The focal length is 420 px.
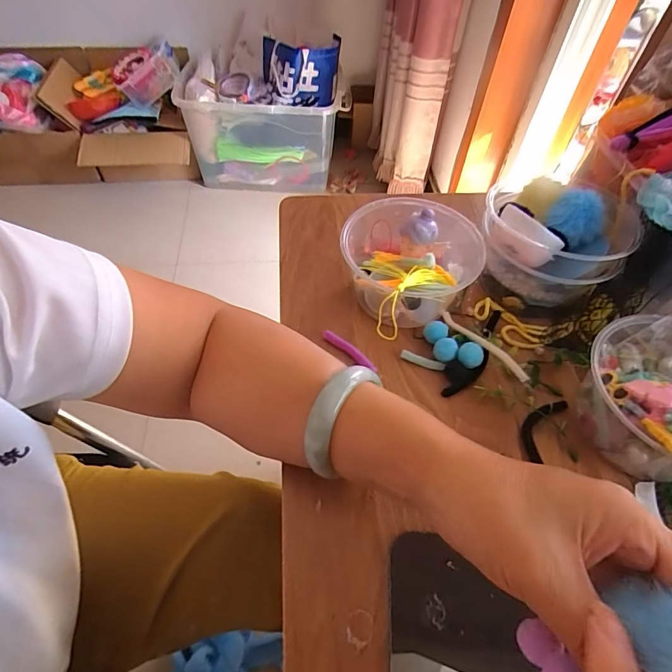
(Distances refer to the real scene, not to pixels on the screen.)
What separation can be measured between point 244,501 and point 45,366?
223 millimetres

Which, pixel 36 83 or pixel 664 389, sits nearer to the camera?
pixel 664 389

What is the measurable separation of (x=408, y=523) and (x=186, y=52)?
1.720 meters

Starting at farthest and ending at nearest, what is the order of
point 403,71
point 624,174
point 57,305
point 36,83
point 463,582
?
point 36,83 > point 403,71 > point 624,174 > point 463,582 > point 57,305

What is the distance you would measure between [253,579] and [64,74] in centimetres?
168.7

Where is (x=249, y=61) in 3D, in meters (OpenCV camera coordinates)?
(-0.291, -0.927, 1.423)

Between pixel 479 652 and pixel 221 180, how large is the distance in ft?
5.234

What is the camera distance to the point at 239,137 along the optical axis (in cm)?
140.5

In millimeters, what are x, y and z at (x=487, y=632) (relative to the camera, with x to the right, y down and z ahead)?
(84, 164, 233)

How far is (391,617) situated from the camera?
24.0 centimetres

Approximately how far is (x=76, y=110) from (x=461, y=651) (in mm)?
1714

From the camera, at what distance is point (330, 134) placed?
55.24 inches

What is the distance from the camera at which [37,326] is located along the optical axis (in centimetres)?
21.1

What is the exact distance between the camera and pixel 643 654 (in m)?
0.150

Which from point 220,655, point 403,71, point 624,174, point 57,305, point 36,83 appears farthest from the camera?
point 36,83

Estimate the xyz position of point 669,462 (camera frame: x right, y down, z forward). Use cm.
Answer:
(20.8, 7.9, 26.3)

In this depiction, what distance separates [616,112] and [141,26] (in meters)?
1.567

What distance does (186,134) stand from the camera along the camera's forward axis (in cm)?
141.6

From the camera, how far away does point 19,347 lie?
0.207 meters

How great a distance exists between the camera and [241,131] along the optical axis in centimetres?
138.4

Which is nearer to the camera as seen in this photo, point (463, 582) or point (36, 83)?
point (463, 582)

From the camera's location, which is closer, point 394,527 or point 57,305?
point 57,305

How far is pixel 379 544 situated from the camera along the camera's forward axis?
0.262 metres
